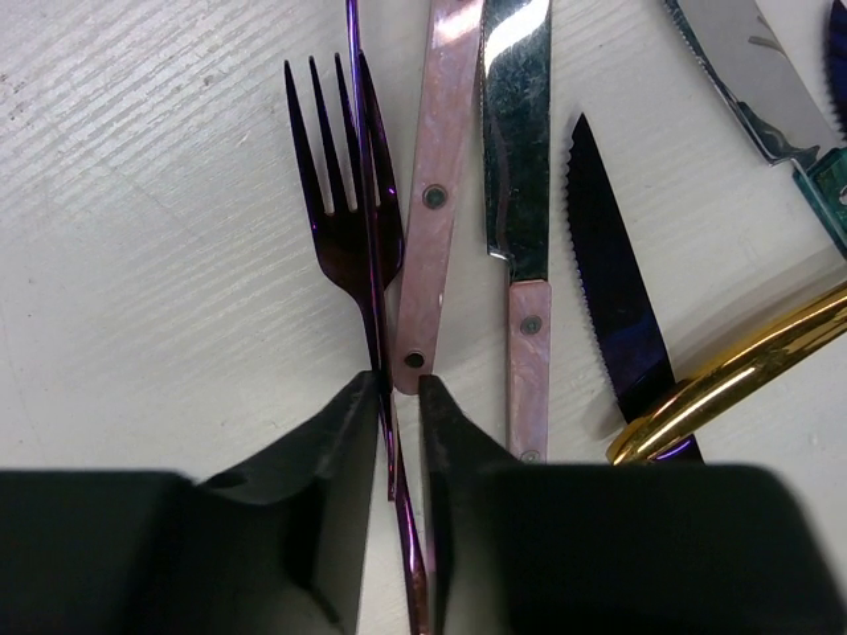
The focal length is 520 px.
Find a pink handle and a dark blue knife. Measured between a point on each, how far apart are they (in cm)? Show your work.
Pink handle: at (531, 298), depth ≈ 14.3 cm
Dark blue knife: at (625, 323), depth ≈ 15.3 cm
Difference in the image plane ≈ 3.1 cm
Depth difference = 15.3 - 14.3 = 1.0 cm
Distance = √(difference in the image plane² + depth difference²) = √(3.1² + 1.0²) = 3.3 cm
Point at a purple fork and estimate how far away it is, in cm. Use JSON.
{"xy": [339, 232], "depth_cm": 13.3}
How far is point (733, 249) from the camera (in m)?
0.149
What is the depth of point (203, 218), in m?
0.130
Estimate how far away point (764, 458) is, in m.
0.182
